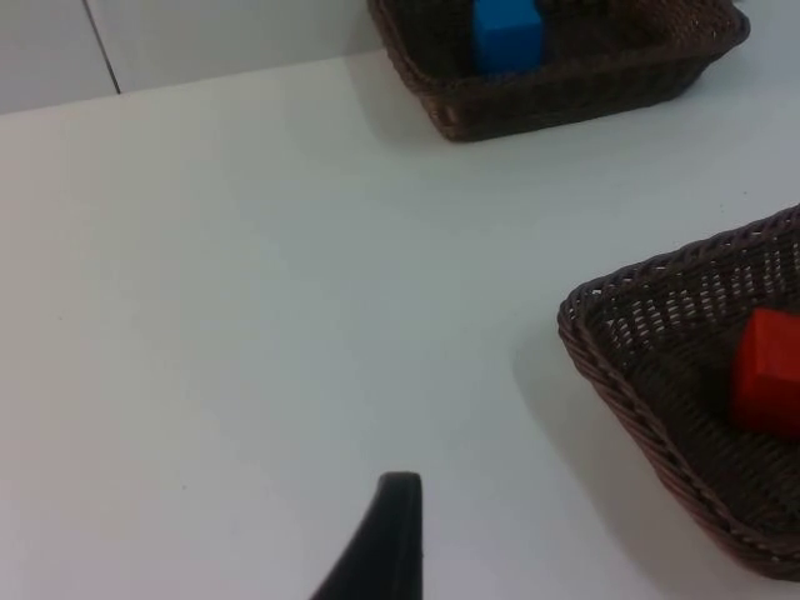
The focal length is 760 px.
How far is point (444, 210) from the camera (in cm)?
60.2
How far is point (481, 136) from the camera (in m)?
0.65
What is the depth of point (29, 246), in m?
0.59
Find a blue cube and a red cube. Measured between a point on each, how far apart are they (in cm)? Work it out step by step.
Blue cube: at (506, 25), depth ≈ 63.9 cm
Red cube: at (765, 406), depth ≈ 42.6 cm
Difference in the image plane ≈ 31.1 cm
Depth difference = 63.9 - 42.6 = 21.3 cm
Distance = sqrt(difference in the image plane^2 + depth difference^2) = sqrt(31.1^2 + 21.3^2) = 37.7 cm
